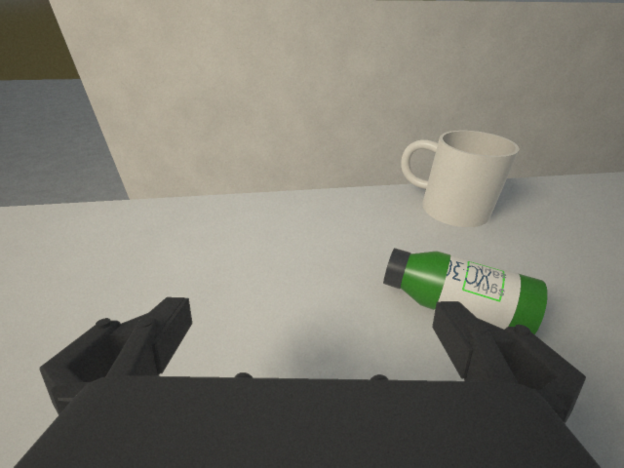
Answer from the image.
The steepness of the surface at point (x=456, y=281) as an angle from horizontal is 39°.
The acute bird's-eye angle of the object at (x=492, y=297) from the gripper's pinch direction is 25°.
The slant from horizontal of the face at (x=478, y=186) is 90°.
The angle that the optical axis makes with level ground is 37°.
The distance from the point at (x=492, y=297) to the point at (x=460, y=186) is 138 mm.
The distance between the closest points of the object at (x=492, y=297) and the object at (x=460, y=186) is 95 mm.
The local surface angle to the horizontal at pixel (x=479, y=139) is 90°.
